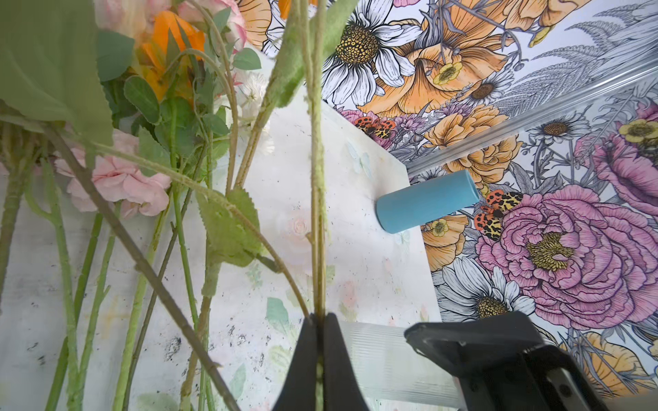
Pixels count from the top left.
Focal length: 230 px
how wide would u say the blue cylindrical cup is
Measure in centimeters. Digits only. 8.5
What distance separates the blue cylindrical cup from the camera? Measure in centimeters. Digits only. 52.9
How far away does the pink bloom near 576,247 sit from the point where this was shot? Measure in centimeters. Digits only. 60.4
What's the straight distance from the blue cylindrical cup near 421,203 over to the pink rose near 190,14? Measure in centimeters. Digits only. 50.5
i need the depth for the pink rose near 190,14
Measure in centimeters. Digits only. 24.9
